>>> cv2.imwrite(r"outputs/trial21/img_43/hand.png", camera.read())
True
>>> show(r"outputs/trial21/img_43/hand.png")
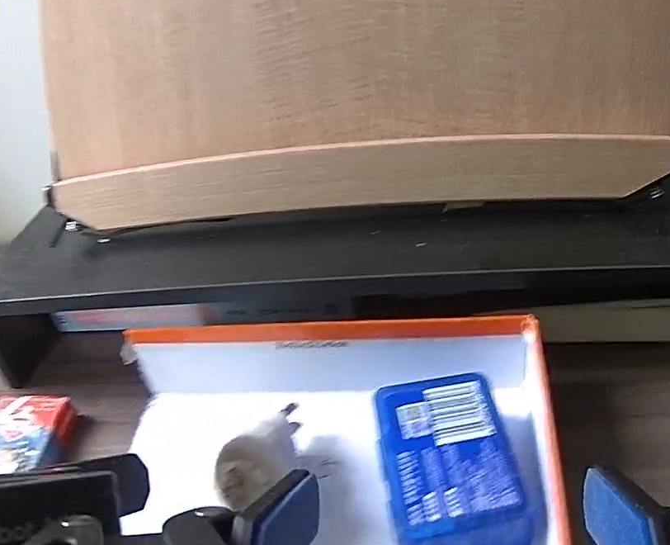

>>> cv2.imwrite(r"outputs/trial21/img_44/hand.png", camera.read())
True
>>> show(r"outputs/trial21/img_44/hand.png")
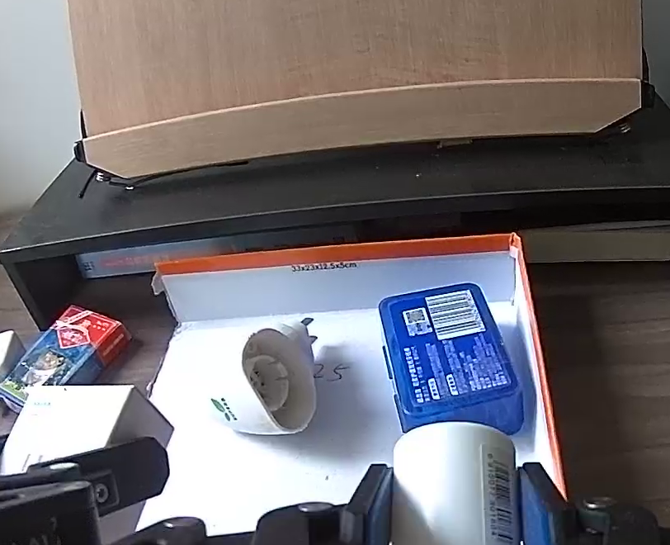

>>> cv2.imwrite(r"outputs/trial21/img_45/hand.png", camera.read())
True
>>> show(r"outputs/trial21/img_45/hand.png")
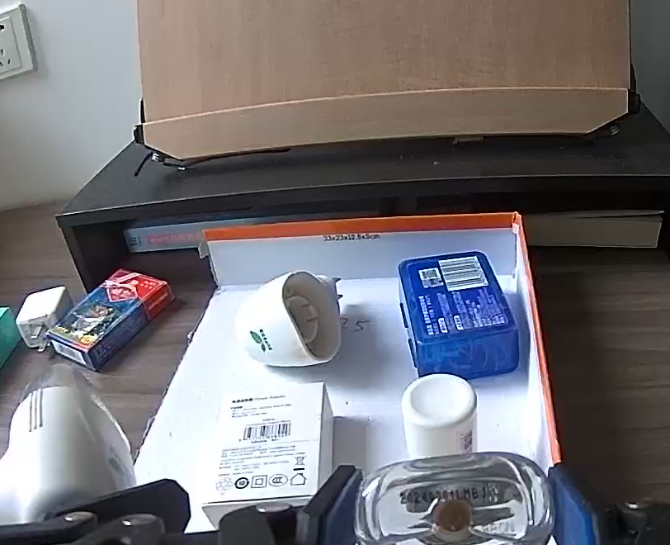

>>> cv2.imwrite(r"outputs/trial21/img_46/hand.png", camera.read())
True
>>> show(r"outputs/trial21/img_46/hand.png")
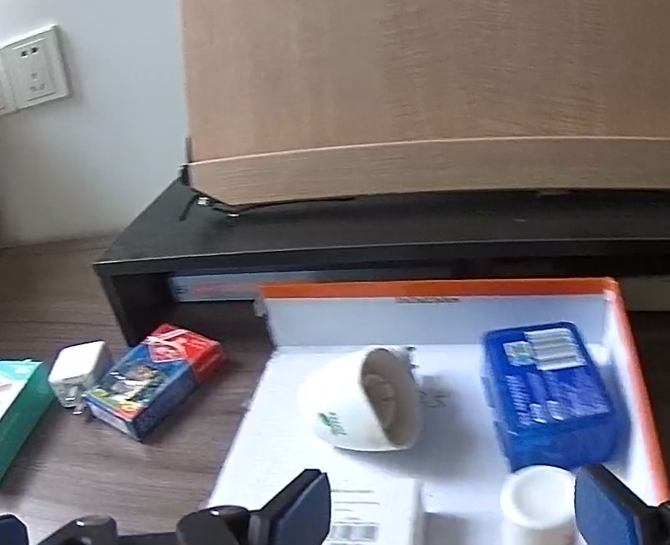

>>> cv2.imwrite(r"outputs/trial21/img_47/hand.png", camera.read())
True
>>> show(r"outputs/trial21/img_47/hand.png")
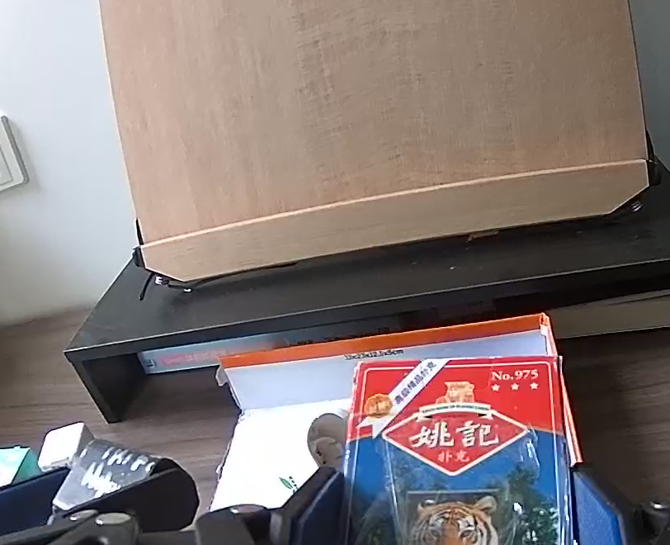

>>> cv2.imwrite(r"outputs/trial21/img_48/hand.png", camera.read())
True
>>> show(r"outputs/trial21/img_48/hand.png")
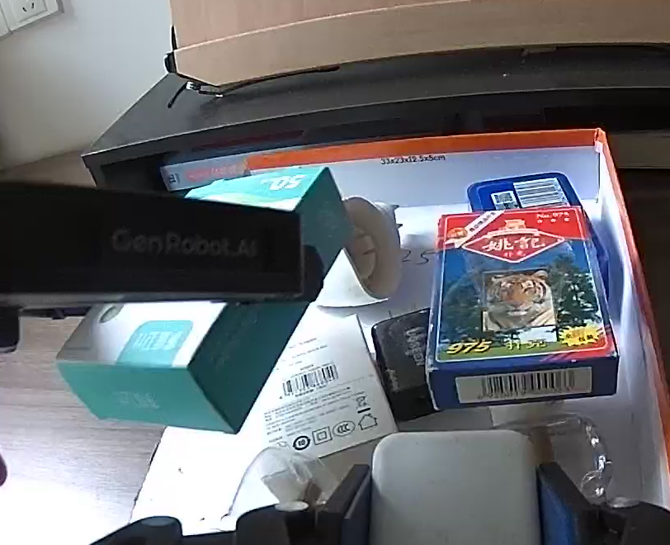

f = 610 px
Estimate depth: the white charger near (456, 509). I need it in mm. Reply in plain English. The white charger near (456, 509) sits 120 millimeters from the camera.
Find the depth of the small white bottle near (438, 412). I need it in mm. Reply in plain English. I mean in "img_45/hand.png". The camera sees the small white bottle near (438, 412) at a depth of 251 millimeters.
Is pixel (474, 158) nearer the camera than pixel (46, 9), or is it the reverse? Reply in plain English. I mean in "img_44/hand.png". Of pixel (474, 158) and pixel (46, 9), the lower depth value goes to pixel (474, 158).
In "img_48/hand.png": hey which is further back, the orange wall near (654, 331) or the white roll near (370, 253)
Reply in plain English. Ranking the orange wall near (654, 331) and the white roll near (370, 253) by depth, the farther comes out as the white roll.
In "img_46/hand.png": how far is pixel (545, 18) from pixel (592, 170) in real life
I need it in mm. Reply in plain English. The distance separating pixel (592, 170) and pixel (545, 18) is roughly 109 millimeters.
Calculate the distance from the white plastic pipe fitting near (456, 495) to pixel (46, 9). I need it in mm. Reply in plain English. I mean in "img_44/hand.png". Between the white plastic pipe fitting near (456, 495) and pixel (46, 9), the distance is 586 millimeters.
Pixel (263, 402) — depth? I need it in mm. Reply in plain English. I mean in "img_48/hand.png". Pixel (263, 402) has a depth from the camera of 260 millimeters.
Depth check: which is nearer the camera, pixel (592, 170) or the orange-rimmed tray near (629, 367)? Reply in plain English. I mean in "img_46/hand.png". Comparing pixel (592, 170) with the orange-rimmed tray near (629, 367), the nearer to the camera is the orange-rimmed tray near (629, 367).
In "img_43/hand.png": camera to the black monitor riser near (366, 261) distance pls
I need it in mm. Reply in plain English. The range from the camera to the black monitor riser near (366, 261) is 316 millimeters.
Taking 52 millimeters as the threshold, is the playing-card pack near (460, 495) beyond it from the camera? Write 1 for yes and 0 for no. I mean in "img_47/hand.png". 1
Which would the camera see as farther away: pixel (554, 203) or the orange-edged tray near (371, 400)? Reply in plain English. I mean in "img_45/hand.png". Of pixel (554, 203) and the orange-edged tray near (371, 400), the one farther from the camera is pixel (554, 203).
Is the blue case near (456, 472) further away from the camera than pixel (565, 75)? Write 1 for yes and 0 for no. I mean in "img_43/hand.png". 0
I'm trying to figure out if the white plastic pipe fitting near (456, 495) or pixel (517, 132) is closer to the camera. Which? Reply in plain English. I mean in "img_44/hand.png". Of the white plastic pipe fitting near (456, 495) and pixel (517, 132), the one in front from the camera's view is the white plastic pipe fitting near (456, 495).
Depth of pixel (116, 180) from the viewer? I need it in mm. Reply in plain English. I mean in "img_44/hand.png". Pixel (116, 180) lies at roughly 426 millimeters from the camera.
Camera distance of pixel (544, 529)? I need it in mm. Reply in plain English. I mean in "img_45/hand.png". Looking through the camera, pixel (544, 529) is about 111 millimeters away.
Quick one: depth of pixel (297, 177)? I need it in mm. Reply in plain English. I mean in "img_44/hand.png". The range from the camera to pixel (297, 177) is 386 millimeters.
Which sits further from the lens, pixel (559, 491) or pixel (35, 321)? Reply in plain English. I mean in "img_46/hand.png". Of pixel (35, 321) and pixel (559, 491), the one with the larger depth is pixel (35, 321).
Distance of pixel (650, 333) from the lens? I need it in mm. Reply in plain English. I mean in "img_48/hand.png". Along the camera's viewing axis, pixel (650, 333) is 206 millimeters out.
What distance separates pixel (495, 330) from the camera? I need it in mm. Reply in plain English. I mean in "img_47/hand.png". The z-distance from the camera to pixel (495, 330) is 381 millimeters.
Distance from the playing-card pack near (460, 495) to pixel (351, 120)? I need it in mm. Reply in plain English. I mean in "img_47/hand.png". The 3D distance between pixel (351, 120) and the playing-card pack near (460, 495) comes to 339 millimeters.
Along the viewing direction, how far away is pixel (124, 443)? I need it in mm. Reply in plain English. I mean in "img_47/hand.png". Relative to the camera, pixel (124, 443) sits at a depth of 459 millimeters.
